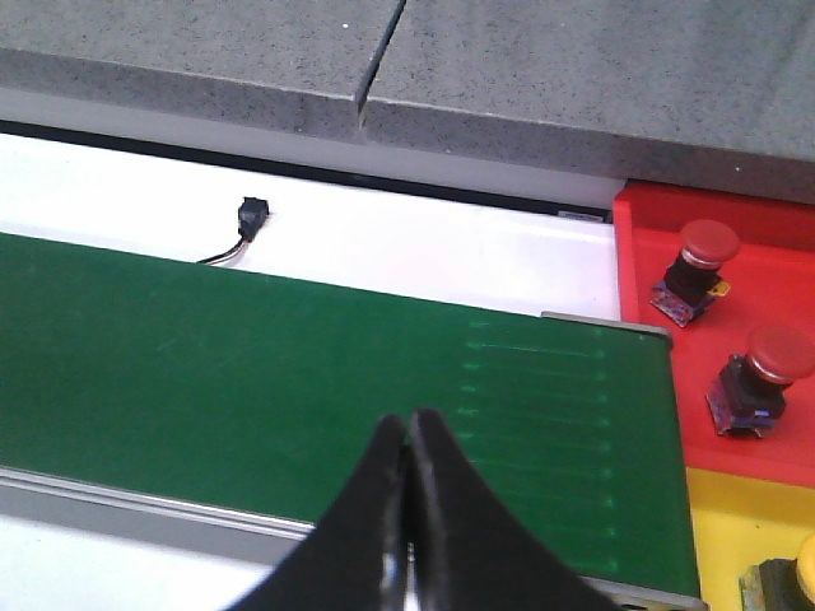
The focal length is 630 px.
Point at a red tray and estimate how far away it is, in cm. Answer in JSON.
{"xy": [771, 274], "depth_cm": 50.6}
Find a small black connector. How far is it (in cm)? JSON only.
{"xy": [252, 213], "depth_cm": 51.9}
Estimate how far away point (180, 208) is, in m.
0.54
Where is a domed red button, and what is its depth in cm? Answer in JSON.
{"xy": [711, 241], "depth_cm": 41.7}
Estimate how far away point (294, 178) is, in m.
0.57
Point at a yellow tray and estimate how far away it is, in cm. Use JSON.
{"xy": [748, 521], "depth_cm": 37.2}
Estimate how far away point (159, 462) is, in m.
0.31
